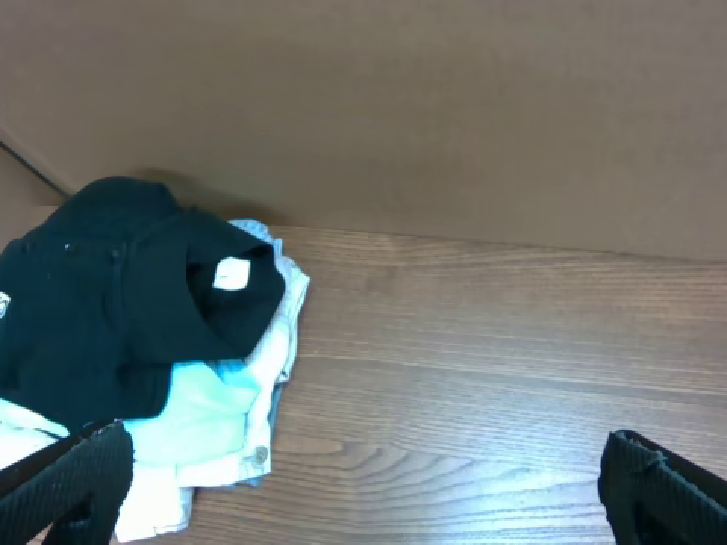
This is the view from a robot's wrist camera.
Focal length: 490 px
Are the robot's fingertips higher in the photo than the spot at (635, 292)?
no

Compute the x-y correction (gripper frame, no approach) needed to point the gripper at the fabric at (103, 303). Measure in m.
left by 0.203 m, down by 0.113 m

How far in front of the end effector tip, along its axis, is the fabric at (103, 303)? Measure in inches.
10.0 in

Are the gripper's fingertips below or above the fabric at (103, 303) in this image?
below

